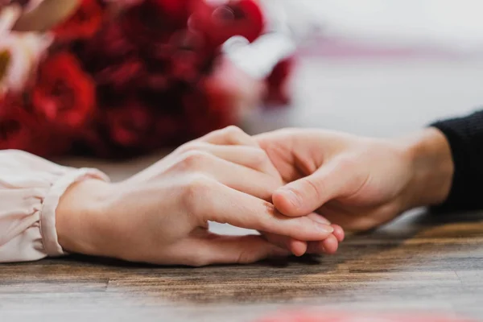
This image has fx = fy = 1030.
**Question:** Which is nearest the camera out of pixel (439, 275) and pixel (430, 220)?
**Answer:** pixel (439, 275)

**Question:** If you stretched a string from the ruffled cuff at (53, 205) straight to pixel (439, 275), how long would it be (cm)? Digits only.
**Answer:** 25

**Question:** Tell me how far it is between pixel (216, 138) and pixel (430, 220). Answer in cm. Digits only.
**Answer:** 17

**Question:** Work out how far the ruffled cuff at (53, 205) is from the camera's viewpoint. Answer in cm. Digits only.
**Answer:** 67

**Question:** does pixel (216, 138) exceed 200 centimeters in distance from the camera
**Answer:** no

